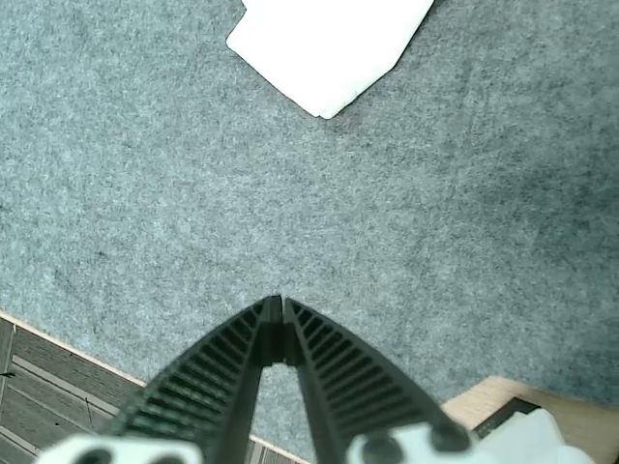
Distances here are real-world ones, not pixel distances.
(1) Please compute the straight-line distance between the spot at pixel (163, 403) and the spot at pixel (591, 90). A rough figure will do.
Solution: 24 centimeters
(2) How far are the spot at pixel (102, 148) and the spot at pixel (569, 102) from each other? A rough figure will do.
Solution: 30 centimeters
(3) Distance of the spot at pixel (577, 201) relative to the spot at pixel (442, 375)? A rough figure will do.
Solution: 11 centimeters
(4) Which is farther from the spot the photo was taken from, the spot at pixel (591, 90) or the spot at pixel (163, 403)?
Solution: the spot at pixel (591, 90)
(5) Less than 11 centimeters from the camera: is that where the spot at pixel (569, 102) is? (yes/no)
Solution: no
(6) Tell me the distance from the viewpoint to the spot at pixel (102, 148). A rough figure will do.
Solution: 32 centimeters
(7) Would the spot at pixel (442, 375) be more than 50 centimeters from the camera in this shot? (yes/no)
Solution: no
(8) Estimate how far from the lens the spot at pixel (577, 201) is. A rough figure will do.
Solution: 22 centimeters
